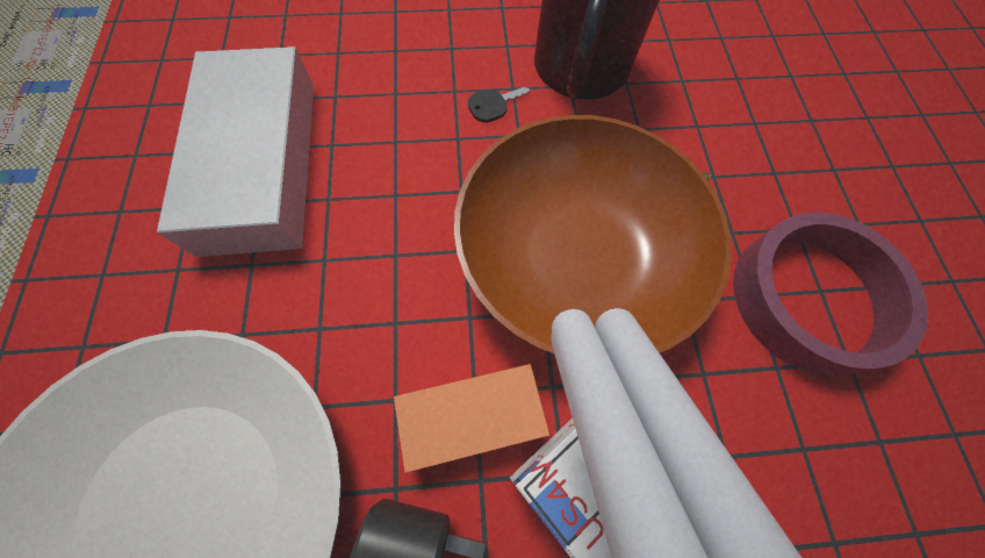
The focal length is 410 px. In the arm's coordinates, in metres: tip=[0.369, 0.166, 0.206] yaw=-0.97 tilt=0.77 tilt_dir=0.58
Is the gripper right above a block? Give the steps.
Block: pixel (469, 417)
Where the gripper would land if lowered straight down: (543, 378)
Error right in the picture ≈ -0.040 m
Error up in the picture ≈ -0.021 m
Picture right, in the arm's axes = (cos(yaw), sin(yaw)) = (cos(-0.97), sin(-0.97)) = (0.565, -0.825)
Picture up, in the arm's axes = (-sin(yaw), cos(yaw)) = (0.825, 0.565)
Move = error right × picture right + error up × picture up = -0.040 × (0.565, -0.825) + (-0.021) × (0.825, 0.565) = (-0.040, 0.021) m
New position = tip + move = (0.369, 0.166) + (-0.040, 0.021) = (0.329, 0.187) m
Length of the move = √((-0.040)² + 0.021²) = 0.045 m
Lined up (within 0.02 m)? 0.045 ≥ 0.02, so no
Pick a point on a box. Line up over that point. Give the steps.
Box: pixel (241, 155)
Where the gripper would land if lowered straight down: (543, 378)
Error right in the picture ≈ -0.171 m
Error up in the picture ≈ 0.125 m
Picture right, in the arm's axes = (cos(yaw), sin(yaw)) = (cos(-0.97), sin(-0.97)) = (0.565, -0.825)
Picture up, in the arm's axes = (-sin(yaw), cos(yaw)) = (0.825, 0.565)
Move = error right × picture right + error up × picture up = -0.171 × (0.565, -0.825) + 0.125 × (0.825, 0.565) = (0.007, 0.212) m
New position = tip + move = (0.369, 0.166) + (0.007, 0.212) = (0.376, 0.378) m
Length of the move = √(0.007² + 0.212²) = 0.212 m
Lined up already (within 0.02 m)? 0.212 ≥ 0.02, so no
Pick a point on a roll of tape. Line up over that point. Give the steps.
Roll of tape: pixel (870, 266)
Where the gripper would land if lowered straight down: (543, 378)
Error right in the picture ≈ 0.200 m
Error up in the picture ≈ 0.060 m
Picture right, in the arm's axes = (cos(yaw), sin(yaw)) = (cos(-0.97), sin(-0.97)) = (0.565, -0.825)
Picture up, in the arm's axes = (-sin(yaw), cos(yaw)) = (0.825, 0.565)
Move = error right × picture right + error up × picture up = 0.200 × (0.565, -0.825) + 0.060 × (0.825, 0.565) = (0.162, -0.131) m
New position = tip + move = (0.369, 0.166) + (0.162, -0.131) = (0.531, 0.035) m
Length of the move = √(0.162² + (-0.131)²) = 0.208 m
Lined up already (within 0.02 m)? 0.208 ≥ 0.02, so no
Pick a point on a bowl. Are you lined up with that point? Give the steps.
Bowl: pixel (591, 229)
Where the gripper would land if lowered straight down: (543, 378)
Error right in the picture ≈ 0.036 m
Error up in the picture ≈ 0.090 m
Picture right, in the arm's axes = (cos(yaw), sin(yaw)) = (cos(-0.97), sin(-0.97)) = (0.565, -0.825)
Picture up, in the arm's axes = (-sin(yaw), cos(yaw)) = (0.825, 0.565)
Move = error right × picture right + error up × picture up = 0.036 × (0.565, -0.825) + 0.090 × (0.825, 0.565) = (0.095, 0.021) m
New position = tip + move = (0.369, 0.166) + (0.095, 0.021) = (0.464, 0.187) m
Length of the move = √(0.095² + 0.021²) = 0.097 m
Lined up (within 0.02 m)? 0.097 ≥ 0.02, so no
